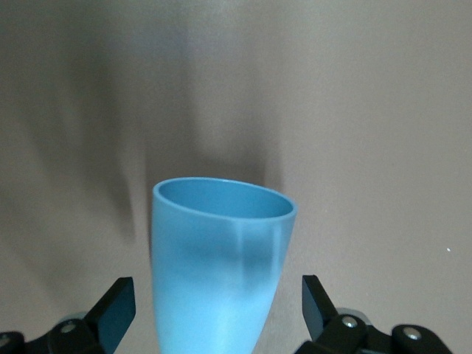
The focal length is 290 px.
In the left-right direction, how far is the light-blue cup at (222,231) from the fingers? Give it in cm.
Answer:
It comes to 0.4 cm to the right.
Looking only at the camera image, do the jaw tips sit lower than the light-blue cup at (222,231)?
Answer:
Yes.
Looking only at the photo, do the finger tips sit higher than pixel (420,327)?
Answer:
Yes.
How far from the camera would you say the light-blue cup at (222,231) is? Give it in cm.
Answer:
Somewhere near 12.5 cm.
